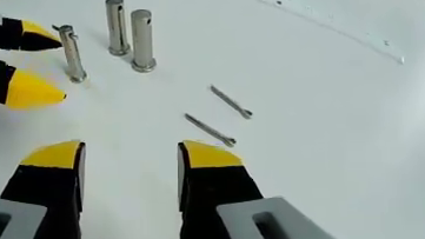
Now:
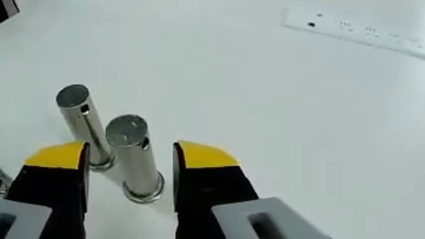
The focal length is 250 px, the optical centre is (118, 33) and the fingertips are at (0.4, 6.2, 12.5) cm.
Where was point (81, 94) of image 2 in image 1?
[118, 0]
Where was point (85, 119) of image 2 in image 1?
[118, 16]
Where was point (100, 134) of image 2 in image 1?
[124, 32]
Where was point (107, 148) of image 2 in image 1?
[126, 42]
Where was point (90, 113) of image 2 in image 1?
[122, 13]
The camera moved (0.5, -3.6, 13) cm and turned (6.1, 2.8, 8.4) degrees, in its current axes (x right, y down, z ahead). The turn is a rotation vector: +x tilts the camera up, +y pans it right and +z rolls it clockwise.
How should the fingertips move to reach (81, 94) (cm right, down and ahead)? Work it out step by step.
In image 1: (118, 0)
Lens distortion: small
Corrected for the turn = (118, 0) rotated by (-6.1, -2.8, -8.4) degrees = (103, 28)
Parallax in y = 28 - 94 = -66 px
Pixels from centre = 28 - 33 = -5 px
Depth = (focal length * move down - pixels from centre * move ahead) / parallax = (250 * (-3.6) - (-5) * 13) / (-66) = (-900 - (-65)) / (-66) = -835 / (-66) = 12.7 cm
Right of the camera = (x - centre x) * depth / focal length = (81 - 118) * 12.7 / 250 = -1.9 cm
Down from the camera = (y - centre y) * depth / focal length = (94 - 33) * 12.7 / 250 = 3.1 cm
Offset = (right, down, depth) - fingertips = (-1.9, 3.1, 12.7) - (0.4, 6.2, 12.5) = (-2.3, -3.1, 0.2) cm
Between the fingers? no
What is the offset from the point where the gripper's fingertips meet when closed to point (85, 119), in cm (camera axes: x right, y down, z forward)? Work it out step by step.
In image 1: (118, 16)
Lens distortion: small
Corrected for the turn = (118, 16) rotated by (-6.1, -2.8, -8.4) degrees = (105, 44)
Parallax in y = 44 - 119 = -75 px
Pixels from centre = 44 - 33 = 11 px
Depth = (focal length * move down - pixels from centre * move ahead) / parallax = (250 * (-3.6) - 11 * 13) / (-75) = (-900 - 143) / (-75) = -1043 / (-75) = 13.9 cm
Right of the camera ~ -1.9 cm
Down from the camera ~ 5.0 cm
Offset = (right, down, depth) - fingertips = (-1.9, 5.0, 13.9) - (0.4, 6.2, 12.5) = (-2.3, -1.2, 1.4) cm
Between the fingers? maybe
